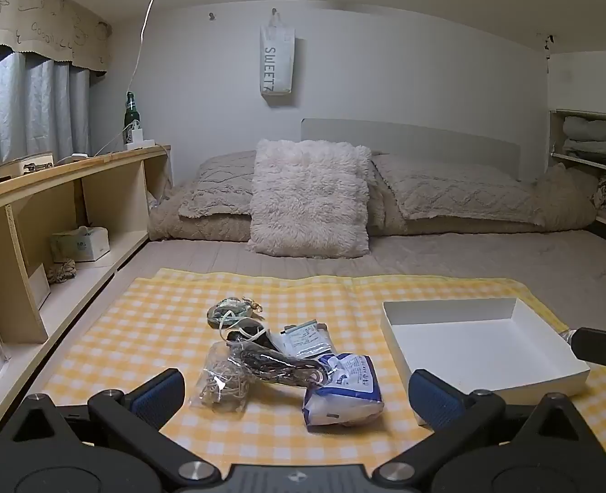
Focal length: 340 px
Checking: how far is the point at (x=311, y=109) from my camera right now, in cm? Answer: 136.9 centimeters or so.
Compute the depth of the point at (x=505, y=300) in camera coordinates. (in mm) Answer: The depth is 623 millimeters.
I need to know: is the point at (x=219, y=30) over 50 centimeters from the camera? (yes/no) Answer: Yes.
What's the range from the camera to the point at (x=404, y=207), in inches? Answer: Its depth is about 45.6 inches.
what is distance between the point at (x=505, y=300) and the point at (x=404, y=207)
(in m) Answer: Looks like 0.593 meters.
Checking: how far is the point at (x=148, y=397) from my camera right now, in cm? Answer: Somewhere near 10.2 centimeters.
